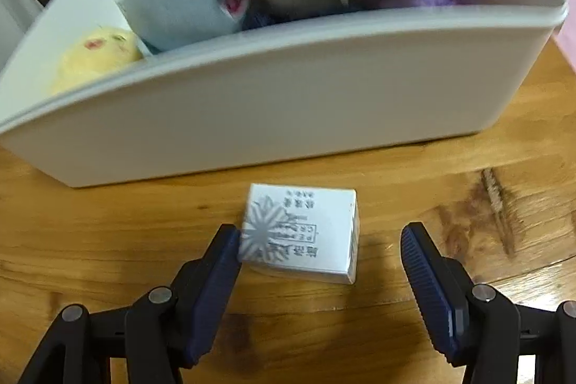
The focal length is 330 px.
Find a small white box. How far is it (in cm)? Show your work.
Position in the image: (301, 232)
Opposite edges: (296, 273), (303, 186)
Apparent size = √((303 - 296)² + (273 - 186)²) = 87 px
True size ≈ 3.1 cm
Distance = focal length · true size / apparent size = 330 · 3.1 / 87 = 11.8 cm
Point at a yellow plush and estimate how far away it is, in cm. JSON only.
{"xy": [97, 53], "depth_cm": 16.9}
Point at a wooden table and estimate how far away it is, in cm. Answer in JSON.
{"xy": [423, 379], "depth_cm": 10.7}
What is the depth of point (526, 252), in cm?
12.7
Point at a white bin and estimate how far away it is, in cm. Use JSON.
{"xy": [265, 111], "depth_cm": 12.6}
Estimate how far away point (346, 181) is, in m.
0.160
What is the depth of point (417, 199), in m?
0.150
